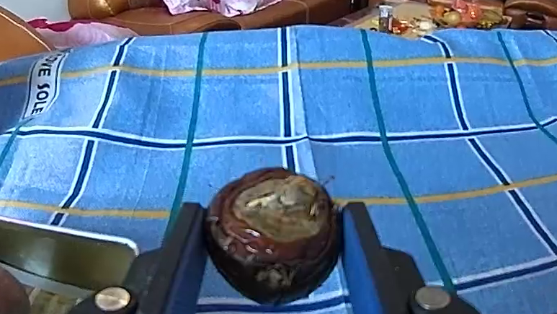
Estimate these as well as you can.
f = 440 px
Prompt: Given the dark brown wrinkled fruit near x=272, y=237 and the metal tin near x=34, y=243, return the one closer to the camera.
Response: The dark brown wrinkled fruit

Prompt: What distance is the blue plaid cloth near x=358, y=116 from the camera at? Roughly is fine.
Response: 36cm

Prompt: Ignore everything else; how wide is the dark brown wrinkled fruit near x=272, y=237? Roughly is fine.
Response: 3cm

